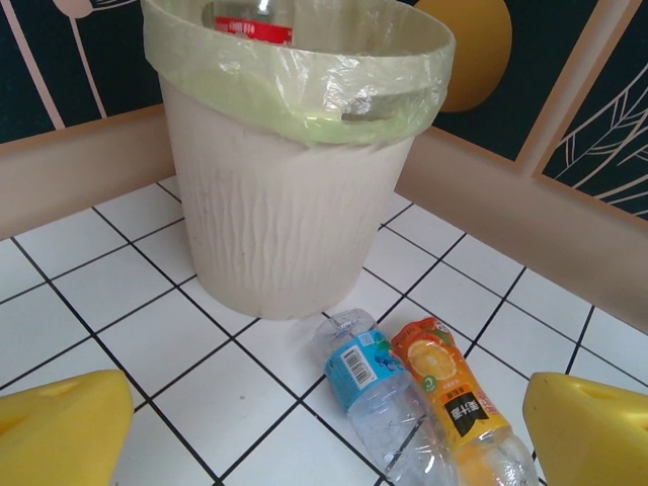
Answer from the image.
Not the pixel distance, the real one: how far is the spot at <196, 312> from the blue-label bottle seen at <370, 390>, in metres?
0.217 meters.

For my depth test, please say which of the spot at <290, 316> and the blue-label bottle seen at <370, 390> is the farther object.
The spot at <290, 316>.

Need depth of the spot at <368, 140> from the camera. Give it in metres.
0.303 meters.

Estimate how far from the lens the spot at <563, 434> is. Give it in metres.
0.081 meters.

